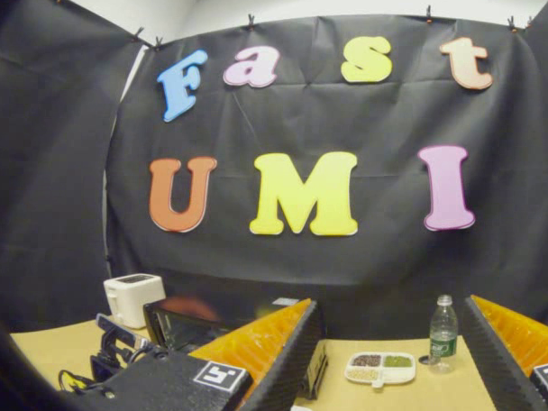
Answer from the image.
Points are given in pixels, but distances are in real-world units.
How far is the point at (184, 246) to the point at (237, 360)? -> 979 millimetres.
Check whether the distance from the camera to the point at (237, 360) is below 40 millimetres. Return a boolean. -> False
Find the real distance, not the image one, between the point at (203, 302) and the point at (261, 137). -> 681 millimetres.
